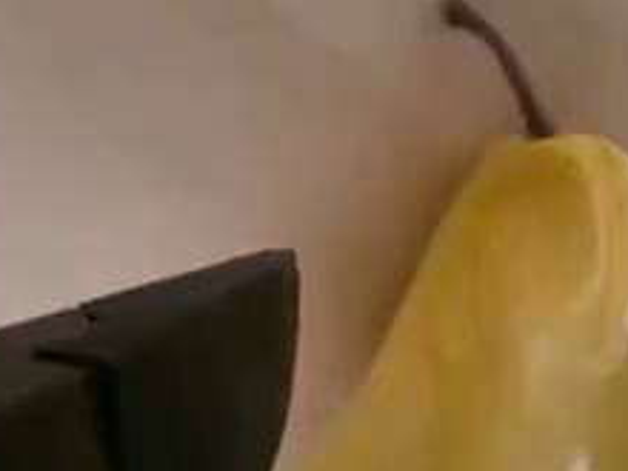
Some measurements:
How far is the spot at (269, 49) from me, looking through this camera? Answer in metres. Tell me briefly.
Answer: Maybe 0.116 m.
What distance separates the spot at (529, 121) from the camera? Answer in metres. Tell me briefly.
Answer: The spot at (529, 121) sits about 0.124 m away.
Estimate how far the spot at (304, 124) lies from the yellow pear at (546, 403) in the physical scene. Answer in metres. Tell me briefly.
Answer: It's about 0.047 m.
